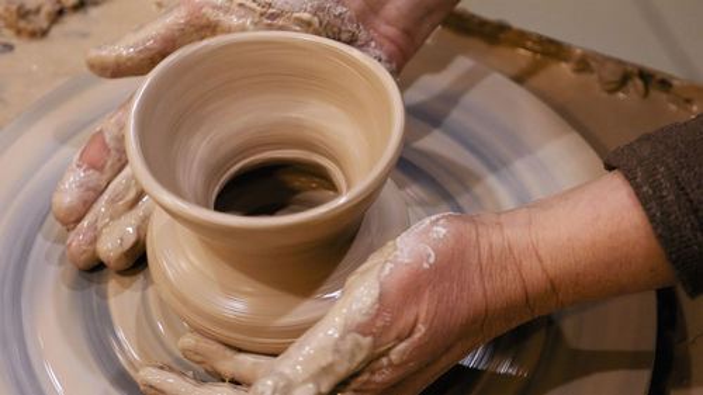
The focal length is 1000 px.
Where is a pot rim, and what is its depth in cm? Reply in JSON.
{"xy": [283, 219], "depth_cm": 45.2}
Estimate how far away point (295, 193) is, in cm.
59.4
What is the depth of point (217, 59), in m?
0.531
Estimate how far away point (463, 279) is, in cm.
48.5
